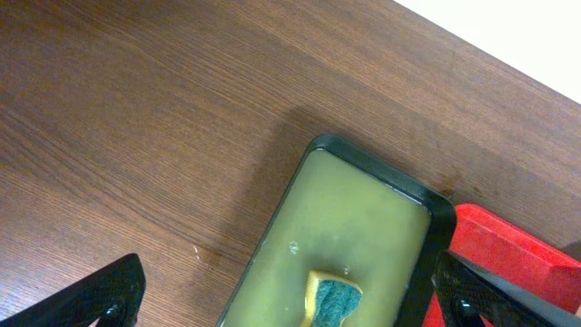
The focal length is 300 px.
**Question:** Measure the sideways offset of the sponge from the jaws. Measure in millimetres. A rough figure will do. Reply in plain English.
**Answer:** Roughly 43 mm to the right for the sponge.

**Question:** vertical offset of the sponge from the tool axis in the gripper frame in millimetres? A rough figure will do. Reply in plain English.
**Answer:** 177 mm down.

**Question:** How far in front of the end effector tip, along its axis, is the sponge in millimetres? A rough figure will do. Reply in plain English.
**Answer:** Roughly 139 mm ahead of the tips.

